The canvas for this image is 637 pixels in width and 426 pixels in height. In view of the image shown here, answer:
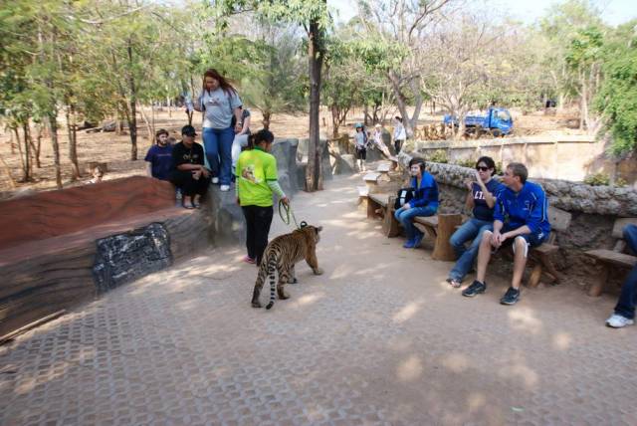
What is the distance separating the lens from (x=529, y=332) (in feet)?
12.7

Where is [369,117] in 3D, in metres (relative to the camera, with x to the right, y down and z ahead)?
(3.75, -6.95, 32.97)

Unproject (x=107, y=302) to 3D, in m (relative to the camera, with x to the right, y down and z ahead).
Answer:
(-2.12, 0.90, 4.54)

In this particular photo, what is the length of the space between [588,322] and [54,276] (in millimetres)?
4891

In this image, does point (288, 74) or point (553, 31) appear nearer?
point (288, 74)

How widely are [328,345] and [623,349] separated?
2.33 metres

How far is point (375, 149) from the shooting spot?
20.0 meters

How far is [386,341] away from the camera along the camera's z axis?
12.2 feet

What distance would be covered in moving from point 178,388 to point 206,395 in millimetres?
222

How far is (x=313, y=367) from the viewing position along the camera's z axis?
3.36 m

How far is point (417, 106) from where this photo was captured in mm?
16125

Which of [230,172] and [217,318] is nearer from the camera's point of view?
[217,318]

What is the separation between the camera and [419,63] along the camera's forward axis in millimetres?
15039

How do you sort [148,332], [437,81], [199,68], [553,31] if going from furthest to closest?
[553,31], [437,81], [199,68], [148,332]

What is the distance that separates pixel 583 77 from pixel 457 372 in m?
21.7

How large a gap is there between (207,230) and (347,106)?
21.3 m

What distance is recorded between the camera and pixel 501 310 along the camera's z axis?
14.3ft

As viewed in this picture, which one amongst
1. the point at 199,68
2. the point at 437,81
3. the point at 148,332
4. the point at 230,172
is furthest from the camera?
the point at 437,81

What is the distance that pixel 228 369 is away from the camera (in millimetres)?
3336

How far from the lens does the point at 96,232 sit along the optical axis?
5031 millimetres

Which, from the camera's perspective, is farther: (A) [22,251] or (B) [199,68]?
(B) [199,68]

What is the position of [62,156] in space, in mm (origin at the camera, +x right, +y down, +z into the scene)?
(-10552, -2315, 18562)

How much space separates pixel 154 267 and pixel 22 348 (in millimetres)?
1890
